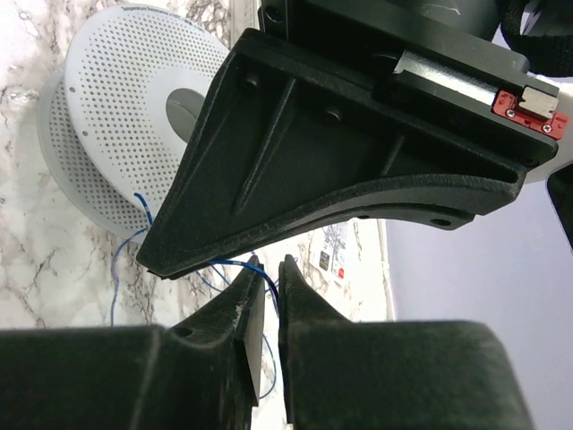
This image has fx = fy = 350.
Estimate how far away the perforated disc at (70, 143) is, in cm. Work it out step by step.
Real size ≈ 12.9 cm
Endpoints: (42, 93), (122, 237)
Size in the image = sqrt((122 - 42)^2 + (237 - 93)^2) = 165 px
Distance from the camera = focal length * real size / size in the image = 350 * 12.9 / 165 = 27.4 cm
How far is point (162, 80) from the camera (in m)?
0.28
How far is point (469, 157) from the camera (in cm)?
10.2
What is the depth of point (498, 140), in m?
0.10
